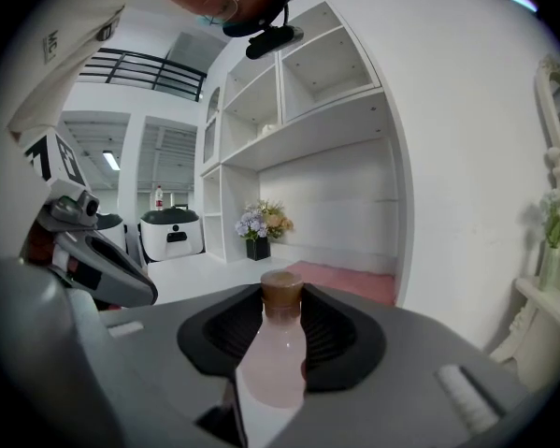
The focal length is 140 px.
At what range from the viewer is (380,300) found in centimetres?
27.9

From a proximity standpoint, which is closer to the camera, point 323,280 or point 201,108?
point 323,280

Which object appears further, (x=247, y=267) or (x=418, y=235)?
(x=247, y=267)

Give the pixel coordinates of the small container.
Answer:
(274,356)

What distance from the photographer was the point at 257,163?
2.145ft

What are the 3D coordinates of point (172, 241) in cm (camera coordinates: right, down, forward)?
(-84.3, 14.6, 96.4)

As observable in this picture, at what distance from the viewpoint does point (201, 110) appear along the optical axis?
1519 millimetres

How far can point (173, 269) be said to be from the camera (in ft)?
1.86

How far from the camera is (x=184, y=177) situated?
407.8 centimetres

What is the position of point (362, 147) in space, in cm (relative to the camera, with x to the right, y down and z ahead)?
(29.7, -27.6, 42.3)

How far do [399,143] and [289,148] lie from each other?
1.282 feet

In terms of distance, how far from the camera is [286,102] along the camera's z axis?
35.4 cm

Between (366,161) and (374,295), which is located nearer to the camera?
(374,295)

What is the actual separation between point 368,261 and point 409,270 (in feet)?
0.81

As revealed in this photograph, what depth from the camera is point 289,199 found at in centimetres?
67.1

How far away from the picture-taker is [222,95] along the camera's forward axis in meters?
0.57

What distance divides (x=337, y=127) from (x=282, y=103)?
188mm

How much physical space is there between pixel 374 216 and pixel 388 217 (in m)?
0.05
